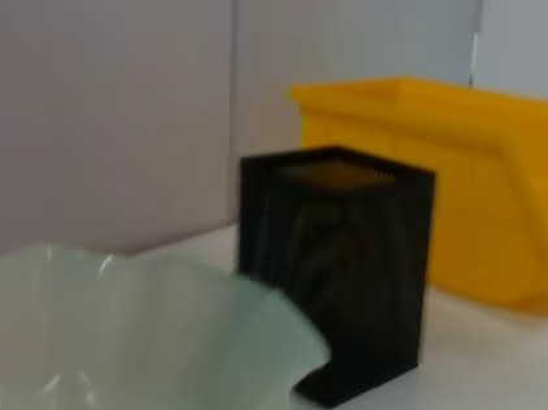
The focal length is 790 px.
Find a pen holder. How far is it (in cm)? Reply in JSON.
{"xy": [337, 269], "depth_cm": 35.2}
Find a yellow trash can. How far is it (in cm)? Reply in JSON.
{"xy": [478, 192], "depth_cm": 48.2}
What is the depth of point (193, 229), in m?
0.589
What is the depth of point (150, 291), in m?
0.383
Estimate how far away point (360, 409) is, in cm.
37.2
